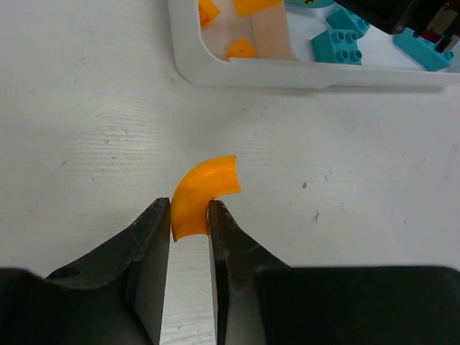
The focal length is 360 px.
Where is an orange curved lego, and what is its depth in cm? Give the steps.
Location: (213, 179)
Endpoints: (173, 233), (234, 156)
Size in pixels = sqrt((234 - 173)**2 + (233 - 156)**2) = 98 px
Actual size ~ 4.1 cm
Depth = focal length * actual size / size in pixels = 360 * 4.1 / 98 = 15.1 cm
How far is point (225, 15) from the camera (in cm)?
26.5
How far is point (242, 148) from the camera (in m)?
0.261
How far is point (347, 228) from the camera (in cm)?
29.7
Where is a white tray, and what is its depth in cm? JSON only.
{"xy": [288, 66], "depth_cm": 23.4}
